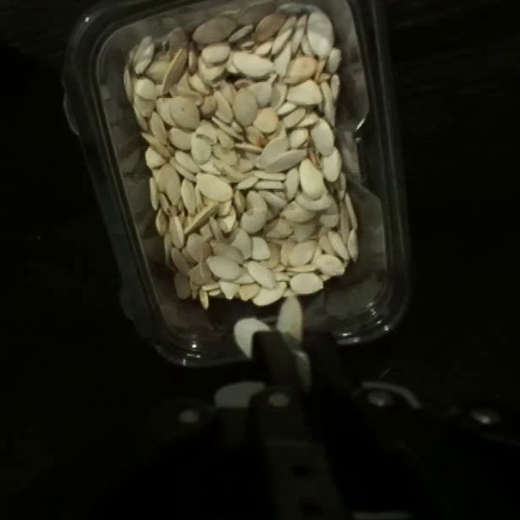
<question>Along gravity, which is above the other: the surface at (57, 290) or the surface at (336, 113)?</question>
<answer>the surface at (336, 113)</answer>
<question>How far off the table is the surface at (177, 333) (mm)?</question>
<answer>58 mm</answer>
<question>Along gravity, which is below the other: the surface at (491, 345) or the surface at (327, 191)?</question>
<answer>the surface at (491, 345)</answer>
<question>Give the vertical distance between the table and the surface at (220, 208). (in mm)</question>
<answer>27 mm</answer>
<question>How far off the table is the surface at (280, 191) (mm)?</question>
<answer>24 mm</answer>
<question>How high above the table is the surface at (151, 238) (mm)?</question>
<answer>48 mm</answer>
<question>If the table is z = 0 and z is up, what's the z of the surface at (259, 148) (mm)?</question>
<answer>26 mm</answer>
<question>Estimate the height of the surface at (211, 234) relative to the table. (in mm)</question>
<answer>28 mm</answer>
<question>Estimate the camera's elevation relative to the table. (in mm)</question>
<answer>365 mm</answer>
